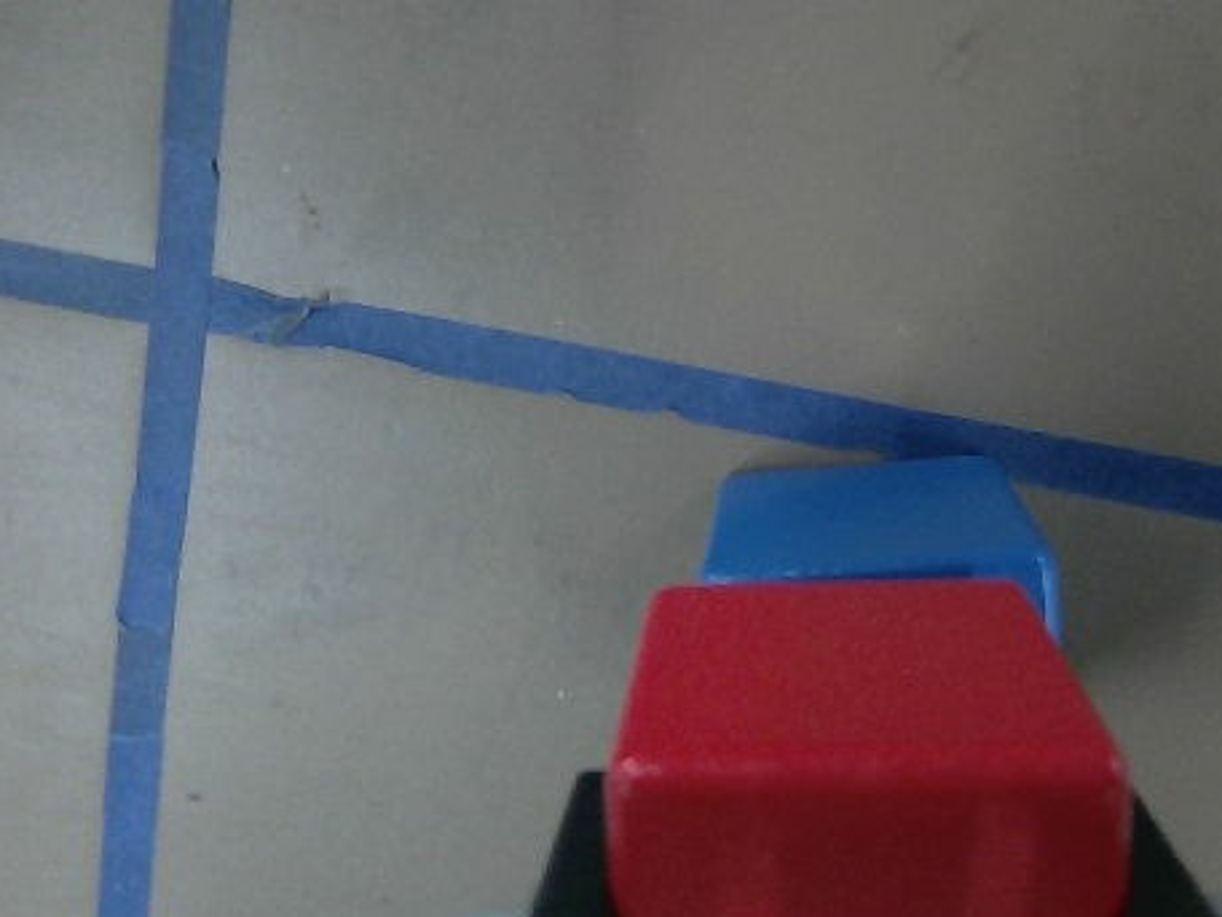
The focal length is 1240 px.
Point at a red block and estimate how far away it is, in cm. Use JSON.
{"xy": [869, 789], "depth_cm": 11.8}
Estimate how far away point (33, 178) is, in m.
0.212
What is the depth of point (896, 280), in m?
0.212
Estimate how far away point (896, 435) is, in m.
0.217
